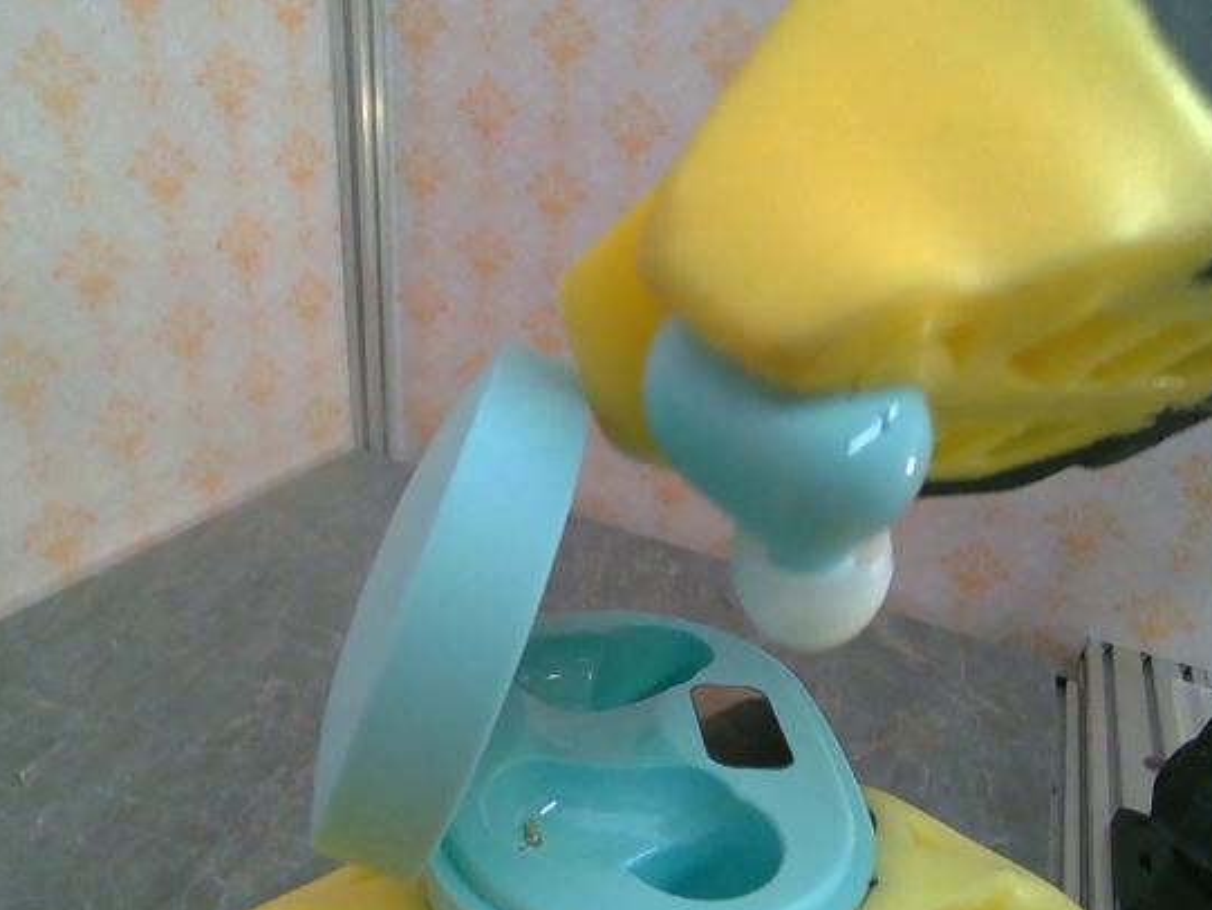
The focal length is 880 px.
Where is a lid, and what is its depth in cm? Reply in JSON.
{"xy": [449, 601], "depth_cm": 6.1}
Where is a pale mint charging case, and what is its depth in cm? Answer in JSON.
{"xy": [623, 803], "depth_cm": 8.1}
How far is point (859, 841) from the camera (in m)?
0.080
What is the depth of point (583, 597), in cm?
72.6
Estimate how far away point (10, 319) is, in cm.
59.5
